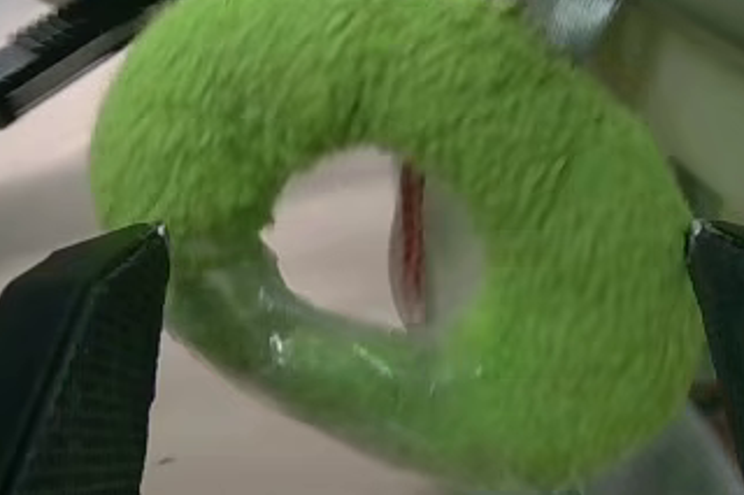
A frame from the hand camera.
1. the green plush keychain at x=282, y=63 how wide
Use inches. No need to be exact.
3 inches
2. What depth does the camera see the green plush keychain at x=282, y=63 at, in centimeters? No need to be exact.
10 centimeters
